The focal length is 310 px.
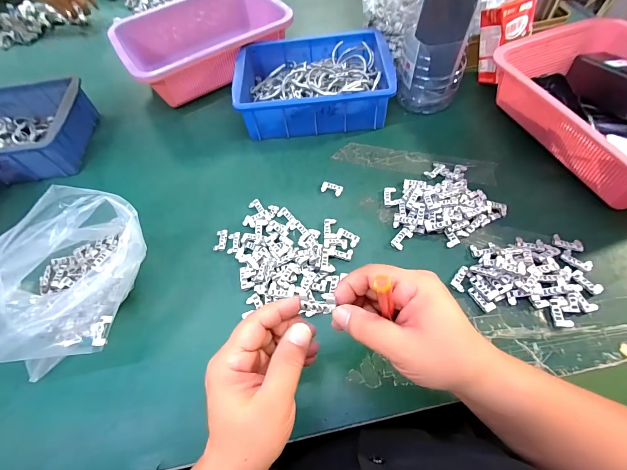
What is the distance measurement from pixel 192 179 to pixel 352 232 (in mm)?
260

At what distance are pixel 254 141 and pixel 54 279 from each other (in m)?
0.33

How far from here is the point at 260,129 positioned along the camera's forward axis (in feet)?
1.61

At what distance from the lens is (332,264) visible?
37.8 cm

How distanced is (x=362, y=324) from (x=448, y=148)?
38.1 centimetres

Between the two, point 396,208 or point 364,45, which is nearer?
point 396,208

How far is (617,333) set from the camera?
1.052 ft

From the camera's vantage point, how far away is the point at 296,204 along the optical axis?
435mm

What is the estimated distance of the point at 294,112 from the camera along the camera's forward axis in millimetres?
470

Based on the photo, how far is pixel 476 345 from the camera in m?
0.20

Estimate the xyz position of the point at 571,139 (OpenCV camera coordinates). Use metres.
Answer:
(0.325, -0.121, 0.389)

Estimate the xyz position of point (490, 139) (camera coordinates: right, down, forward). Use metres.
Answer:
(0.278, -0.149, 0.483)

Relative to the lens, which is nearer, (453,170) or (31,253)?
(31,253)

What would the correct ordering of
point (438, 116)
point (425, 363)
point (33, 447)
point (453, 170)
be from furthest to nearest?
point (438, 116)
point (453, 170)
point (33, 447)
point (425, 363)

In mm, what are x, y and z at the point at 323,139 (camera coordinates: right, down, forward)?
(17, -155, 502)

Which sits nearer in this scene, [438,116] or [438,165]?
[438,165]

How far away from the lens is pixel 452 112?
52.1 cm

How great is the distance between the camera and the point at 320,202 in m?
0.44

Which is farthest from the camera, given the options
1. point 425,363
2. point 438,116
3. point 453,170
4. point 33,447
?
point 438,116

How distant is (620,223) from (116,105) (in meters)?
0.82

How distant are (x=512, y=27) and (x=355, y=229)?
403mm

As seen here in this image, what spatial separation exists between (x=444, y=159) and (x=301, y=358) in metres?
0.38

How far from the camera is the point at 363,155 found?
47.6 cm
